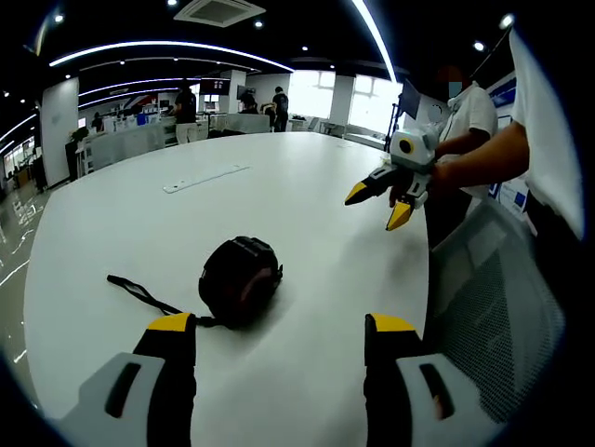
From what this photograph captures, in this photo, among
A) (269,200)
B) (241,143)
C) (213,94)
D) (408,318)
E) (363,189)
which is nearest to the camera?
(408,318)

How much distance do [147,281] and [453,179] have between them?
20.61 inches

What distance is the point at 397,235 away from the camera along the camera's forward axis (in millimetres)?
382

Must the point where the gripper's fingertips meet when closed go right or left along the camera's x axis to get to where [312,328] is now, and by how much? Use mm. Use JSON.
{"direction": "right", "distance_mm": 23}

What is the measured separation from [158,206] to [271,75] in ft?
24.82

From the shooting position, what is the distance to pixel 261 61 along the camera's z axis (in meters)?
4.60

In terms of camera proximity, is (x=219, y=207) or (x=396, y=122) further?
(x=396, y=122)

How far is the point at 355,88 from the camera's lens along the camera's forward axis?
4.48 metres

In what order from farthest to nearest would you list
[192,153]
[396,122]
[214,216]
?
1. [396,122]
2. [192,153]
3. [214,216]

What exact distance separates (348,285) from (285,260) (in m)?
0.10

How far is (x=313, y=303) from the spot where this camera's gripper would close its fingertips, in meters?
0.12

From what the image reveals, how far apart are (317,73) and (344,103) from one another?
1.52m

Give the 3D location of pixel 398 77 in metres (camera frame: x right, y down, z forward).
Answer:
(3.088, -4.225, 3.656)

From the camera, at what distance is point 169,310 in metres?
0.17

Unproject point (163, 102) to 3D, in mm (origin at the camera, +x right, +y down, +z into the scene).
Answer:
(-3939, -3912, 4277)

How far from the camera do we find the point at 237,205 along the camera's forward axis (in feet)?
1.32

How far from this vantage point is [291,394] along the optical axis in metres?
0.13

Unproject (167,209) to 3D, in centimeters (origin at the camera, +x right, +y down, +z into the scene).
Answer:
(-25.4, -3.7, 35.5)

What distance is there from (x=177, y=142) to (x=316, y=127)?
4103 millimetres

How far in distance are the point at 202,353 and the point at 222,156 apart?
0.72m

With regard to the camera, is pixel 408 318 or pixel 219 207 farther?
pixel 219 207

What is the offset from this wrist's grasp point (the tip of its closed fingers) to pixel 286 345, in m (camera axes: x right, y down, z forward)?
(-0.006, 0.062, 0.061)

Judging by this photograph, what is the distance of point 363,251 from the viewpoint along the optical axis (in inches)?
12.60

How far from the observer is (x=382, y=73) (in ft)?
12.66

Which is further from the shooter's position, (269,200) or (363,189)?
(269,200)

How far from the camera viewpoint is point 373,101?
440.7 centimetres

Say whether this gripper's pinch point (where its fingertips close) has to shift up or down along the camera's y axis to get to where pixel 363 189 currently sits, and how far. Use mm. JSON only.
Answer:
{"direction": "up", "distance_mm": 120}
